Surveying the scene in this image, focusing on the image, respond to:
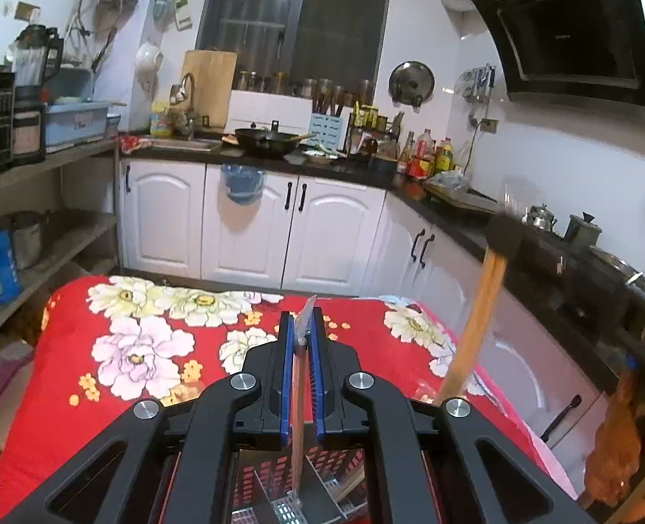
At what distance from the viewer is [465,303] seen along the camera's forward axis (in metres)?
0.793

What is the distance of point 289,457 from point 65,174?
1.603 metres

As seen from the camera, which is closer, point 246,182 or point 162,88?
point 246,182

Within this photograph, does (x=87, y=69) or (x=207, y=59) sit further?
(x=207, y=59)

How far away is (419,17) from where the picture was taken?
1476 mm

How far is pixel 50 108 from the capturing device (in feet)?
2.006

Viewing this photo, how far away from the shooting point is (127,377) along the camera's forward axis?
0.358 meters

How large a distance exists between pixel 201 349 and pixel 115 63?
161.7 centimetres

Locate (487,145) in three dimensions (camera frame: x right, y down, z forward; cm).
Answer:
(91.1, -61.3, 142.8)

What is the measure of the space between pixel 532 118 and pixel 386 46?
1002mm

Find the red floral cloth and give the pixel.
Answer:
(155, 330)

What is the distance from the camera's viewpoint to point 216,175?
1250 mm

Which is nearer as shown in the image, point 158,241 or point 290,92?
point 158,241

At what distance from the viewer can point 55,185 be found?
3.461ft

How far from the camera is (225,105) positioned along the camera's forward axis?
1571mm

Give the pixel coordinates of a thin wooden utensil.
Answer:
(296, 411)

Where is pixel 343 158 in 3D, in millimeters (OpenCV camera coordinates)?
(122, -567, 1645)

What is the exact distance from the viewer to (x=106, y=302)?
17.53 inches

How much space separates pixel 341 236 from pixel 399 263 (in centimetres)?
35.1

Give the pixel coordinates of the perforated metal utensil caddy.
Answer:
(280, 521)
